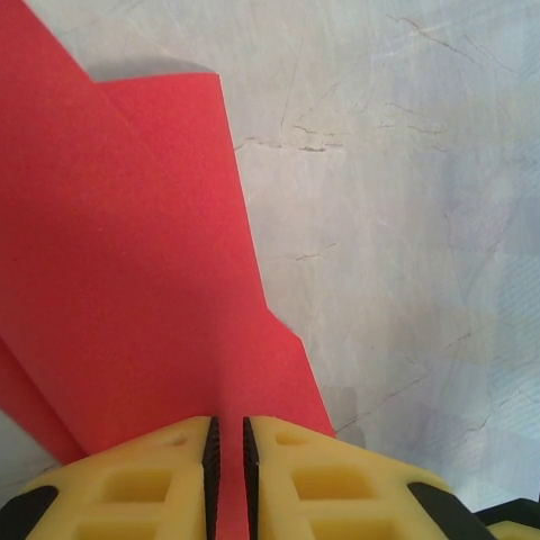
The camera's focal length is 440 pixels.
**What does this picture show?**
A yellow gripper with black-edged fingers is over some flat red pieces that look like paper or card, lying on a pale, creased surface.

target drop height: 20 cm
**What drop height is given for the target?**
The target drop height is 20 cm.

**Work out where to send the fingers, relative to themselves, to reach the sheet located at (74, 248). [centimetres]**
left by 2.6, then up by 4.4, then back by 0.0

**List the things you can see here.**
Red paper-like pieces, pale creased surface, yellow gripper fingers

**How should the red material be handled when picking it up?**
Gently by an edge, without creasing it

